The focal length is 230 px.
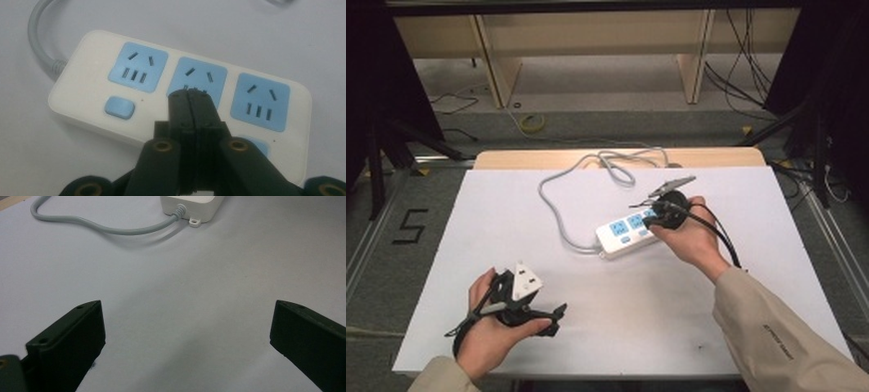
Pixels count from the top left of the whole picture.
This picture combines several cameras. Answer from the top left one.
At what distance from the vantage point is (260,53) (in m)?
0.200

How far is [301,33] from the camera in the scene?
0.209m

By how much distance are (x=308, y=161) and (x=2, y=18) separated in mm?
288

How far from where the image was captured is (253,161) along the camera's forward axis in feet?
0.216

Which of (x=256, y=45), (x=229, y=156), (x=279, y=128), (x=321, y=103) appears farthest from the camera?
(x=256, y=45)

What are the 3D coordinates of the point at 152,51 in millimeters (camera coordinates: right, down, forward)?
(-14, -33, 164)

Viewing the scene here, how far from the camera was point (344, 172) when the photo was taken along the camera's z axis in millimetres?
162

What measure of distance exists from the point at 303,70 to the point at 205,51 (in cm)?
8.2

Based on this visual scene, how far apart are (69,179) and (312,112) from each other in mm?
185

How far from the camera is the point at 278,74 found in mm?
192

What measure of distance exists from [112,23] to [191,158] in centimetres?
17.0

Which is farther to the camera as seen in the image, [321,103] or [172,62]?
[321,103]

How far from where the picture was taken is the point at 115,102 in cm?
14.7

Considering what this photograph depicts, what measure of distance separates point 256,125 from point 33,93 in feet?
0.556

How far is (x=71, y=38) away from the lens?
204 mm

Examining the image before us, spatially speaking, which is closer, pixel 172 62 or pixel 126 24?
pixel 172 62

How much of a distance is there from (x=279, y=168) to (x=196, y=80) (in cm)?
7.2

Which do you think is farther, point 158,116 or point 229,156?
point 158,116

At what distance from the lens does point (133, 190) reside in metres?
0.055

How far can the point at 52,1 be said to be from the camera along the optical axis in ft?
0.727

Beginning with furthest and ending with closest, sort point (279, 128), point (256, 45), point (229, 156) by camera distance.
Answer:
point (256, 45) > point (279, 128) > point (229, 156)

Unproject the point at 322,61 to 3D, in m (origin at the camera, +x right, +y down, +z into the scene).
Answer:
(0.127, -0.031, 0.198)

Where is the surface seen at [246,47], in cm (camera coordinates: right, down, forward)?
(6.4, -4.4, 20.2)
